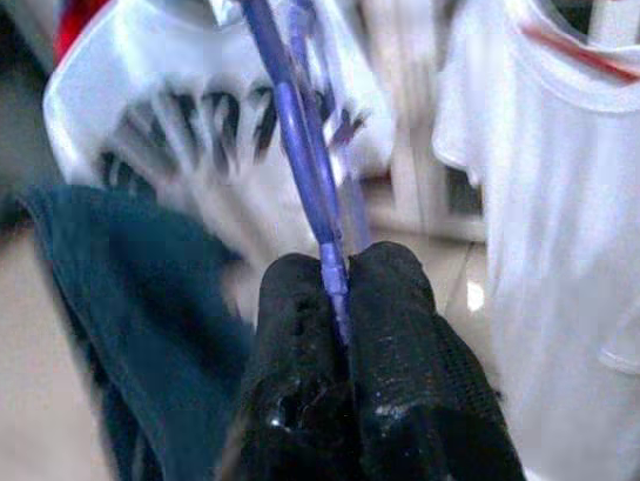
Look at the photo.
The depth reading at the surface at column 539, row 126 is 388 millimeters.
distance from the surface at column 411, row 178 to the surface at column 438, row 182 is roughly 56 millimeters
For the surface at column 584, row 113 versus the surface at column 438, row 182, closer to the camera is the surface at column 584, row 113.
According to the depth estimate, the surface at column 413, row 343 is 63 millimeters from the camera.
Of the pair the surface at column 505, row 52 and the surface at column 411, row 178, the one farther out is the surface at column 411, row 178.
